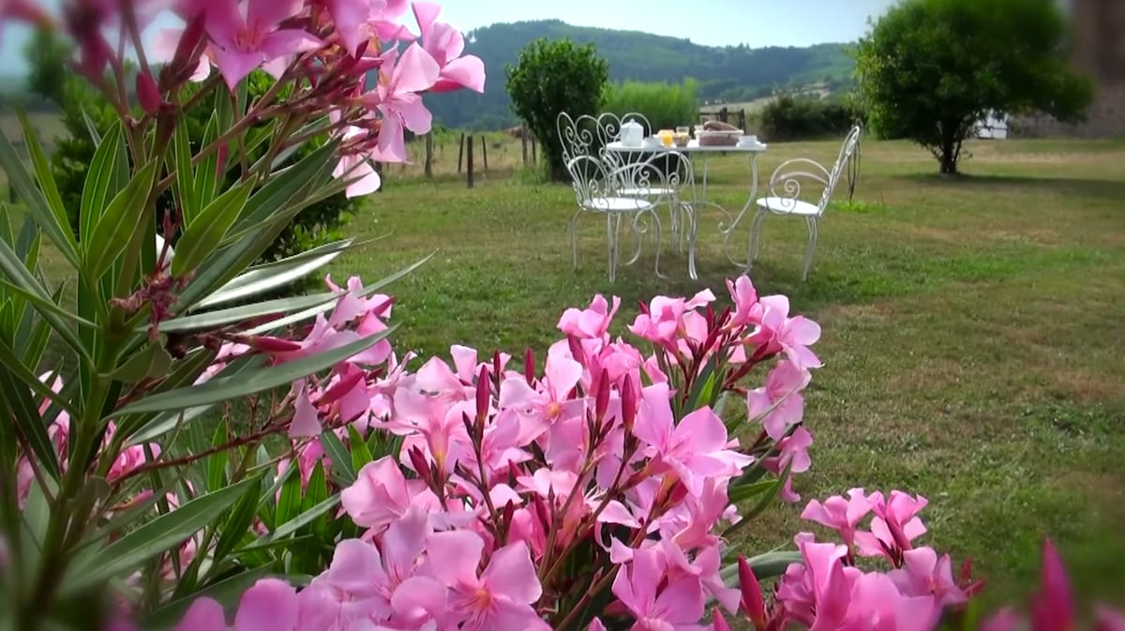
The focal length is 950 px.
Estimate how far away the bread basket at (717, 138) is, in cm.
466.4
